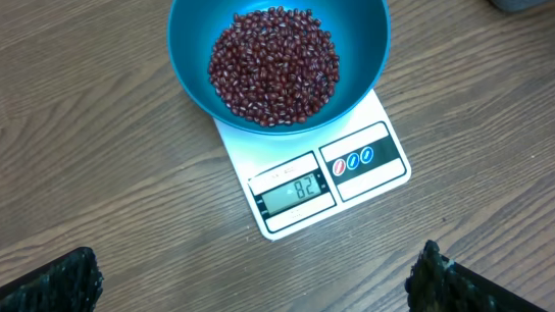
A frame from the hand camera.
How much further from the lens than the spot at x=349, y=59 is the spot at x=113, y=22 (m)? 0.061 meters.
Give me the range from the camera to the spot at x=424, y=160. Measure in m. 0.335 meters.
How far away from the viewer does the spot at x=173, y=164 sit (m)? 0.331 meters.
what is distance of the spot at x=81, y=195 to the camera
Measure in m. 0.324 meters.
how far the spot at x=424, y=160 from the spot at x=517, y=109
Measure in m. 0.111 meters.
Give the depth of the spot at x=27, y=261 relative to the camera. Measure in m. 0.312 meters.
